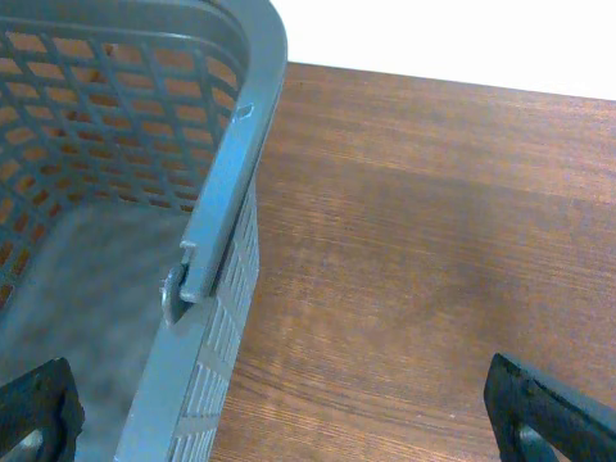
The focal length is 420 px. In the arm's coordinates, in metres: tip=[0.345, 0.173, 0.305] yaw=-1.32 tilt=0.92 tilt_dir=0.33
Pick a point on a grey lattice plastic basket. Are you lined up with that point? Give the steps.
Grey lattice plastic basket: at (58, 104)
Going straight down, the gripper lands at: (314, 425)
Gap right in the picture ~ -0.198 m
Gap up in the picture ~ 0.229 m
Picture right, in the arm's axes = (cos(yaw), sin(yaw)) = (cos(-1.32), sin(-1.32)) = (0.248, -0.969)
Picture up, in the arm's axes = (-sin(yaw), cos(yaw)) = (0.969, 0.248)
Move = gap right * picture right + gap up * picture up = -0.198 * (0.248, -0.969) + 0.229 * (0.969, 0.248) = (0.173, 0.249) m
Goal = tip + move = (0.345, 0.173) + (0.173, 0.249) = (0.518, 0.422) m
Length of the move = sqrt(0.173**2 + 0.249**2) = 0.303 m
Lined up (within 0.02 m)? 0.303 >= 0.02, so no
